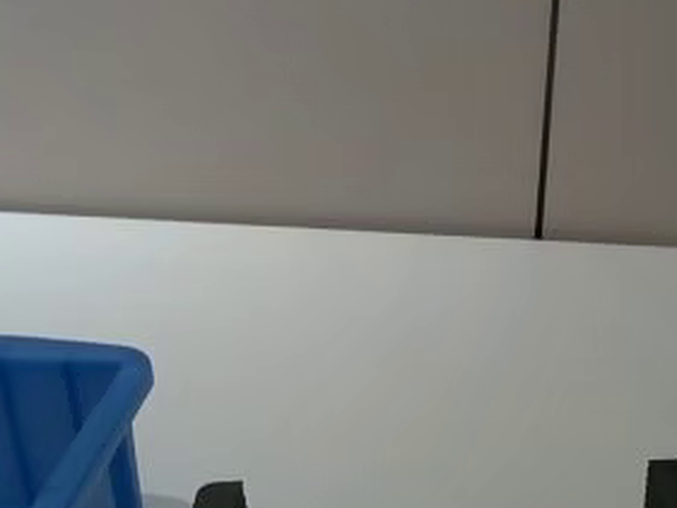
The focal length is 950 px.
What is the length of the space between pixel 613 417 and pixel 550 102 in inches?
7.84

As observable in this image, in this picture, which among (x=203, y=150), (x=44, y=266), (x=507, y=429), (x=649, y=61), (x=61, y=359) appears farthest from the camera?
(x=203, y=150)

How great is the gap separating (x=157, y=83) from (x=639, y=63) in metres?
0.274

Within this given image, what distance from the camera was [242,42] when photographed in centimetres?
54.2

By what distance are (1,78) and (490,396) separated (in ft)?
1.151

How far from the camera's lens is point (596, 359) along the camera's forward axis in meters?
0.443

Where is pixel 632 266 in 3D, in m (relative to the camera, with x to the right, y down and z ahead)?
(0.165, 0.007, 0.520)

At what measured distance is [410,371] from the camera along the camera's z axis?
441 mm

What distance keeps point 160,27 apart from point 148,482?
276mm

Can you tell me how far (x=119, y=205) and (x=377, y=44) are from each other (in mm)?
194

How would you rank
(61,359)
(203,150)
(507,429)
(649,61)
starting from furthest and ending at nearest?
(203,150)
(649,61)
(507,429)
(61,359)

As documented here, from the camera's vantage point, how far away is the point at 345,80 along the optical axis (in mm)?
541

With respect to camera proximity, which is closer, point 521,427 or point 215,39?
point 521,427

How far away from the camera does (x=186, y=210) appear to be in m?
0.596

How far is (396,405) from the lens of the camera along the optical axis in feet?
1.375

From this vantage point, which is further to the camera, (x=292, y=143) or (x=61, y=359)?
(x=292, y=143)

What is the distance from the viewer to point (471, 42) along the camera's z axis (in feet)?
1.699

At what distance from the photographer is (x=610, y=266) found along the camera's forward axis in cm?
52.1

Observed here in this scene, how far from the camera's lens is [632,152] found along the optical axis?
1.734 ft

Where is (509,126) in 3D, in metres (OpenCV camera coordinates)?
(0.098, -0.073, 0.536)

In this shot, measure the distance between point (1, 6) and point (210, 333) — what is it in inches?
9.30

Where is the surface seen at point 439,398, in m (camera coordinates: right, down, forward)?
(0.046, 0.065, 0.423)
